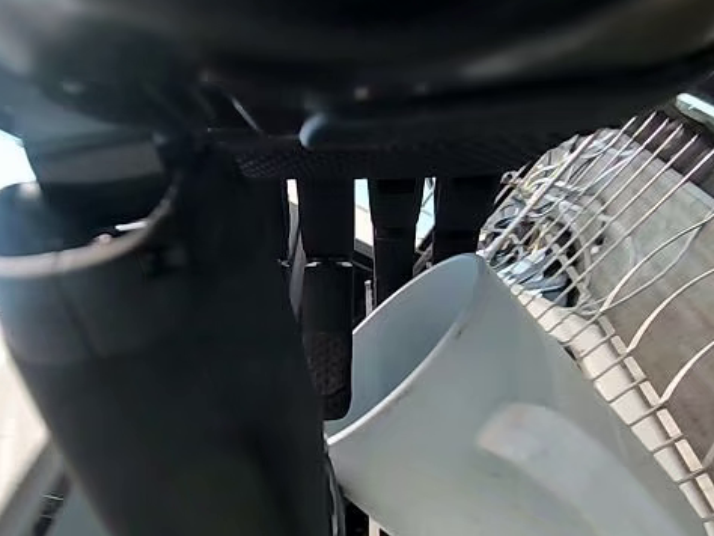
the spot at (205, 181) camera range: 51mm
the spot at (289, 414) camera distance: 60mm
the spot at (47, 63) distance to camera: 48mm
